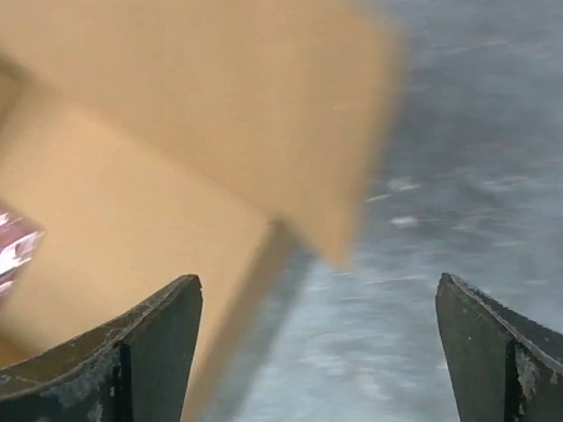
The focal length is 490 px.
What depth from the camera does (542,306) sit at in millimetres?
288

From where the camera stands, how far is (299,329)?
12.88 inches

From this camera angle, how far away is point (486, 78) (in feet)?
1.02

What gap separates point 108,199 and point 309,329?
176 millimetres

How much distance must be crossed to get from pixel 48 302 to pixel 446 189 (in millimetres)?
300

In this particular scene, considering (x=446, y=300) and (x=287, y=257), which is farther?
(x=287, y=257)

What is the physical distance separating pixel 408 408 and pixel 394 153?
16.5cm

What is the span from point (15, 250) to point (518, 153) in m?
0.37

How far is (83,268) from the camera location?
0.38 m

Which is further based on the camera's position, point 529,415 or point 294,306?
point 294,306

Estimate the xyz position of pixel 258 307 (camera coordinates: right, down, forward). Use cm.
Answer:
(-1.5, 6.6, 33.6)

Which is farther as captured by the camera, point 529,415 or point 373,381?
point 373,381

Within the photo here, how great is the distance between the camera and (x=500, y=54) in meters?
0.31

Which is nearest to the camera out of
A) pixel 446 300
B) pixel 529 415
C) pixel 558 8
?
pixel 529 415

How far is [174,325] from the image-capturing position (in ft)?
0.41

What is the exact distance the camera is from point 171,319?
124 mm

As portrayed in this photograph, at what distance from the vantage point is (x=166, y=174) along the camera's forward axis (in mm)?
365

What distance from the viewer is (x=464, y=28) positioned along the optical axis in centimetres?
31.8

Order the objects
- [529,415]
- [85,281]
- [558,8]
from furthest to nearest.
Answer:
[85,281] → [558,8] → [529,415]

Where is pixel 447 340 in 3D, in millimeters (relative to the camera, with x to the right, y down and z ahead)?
(47, 37, 136)

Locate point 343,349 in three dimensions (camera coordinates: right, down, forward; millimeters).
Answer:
(41, 91, 318)

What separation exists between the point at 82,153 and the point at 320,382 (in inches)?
9.59

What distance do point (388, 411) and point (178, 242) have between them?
0.18 metres
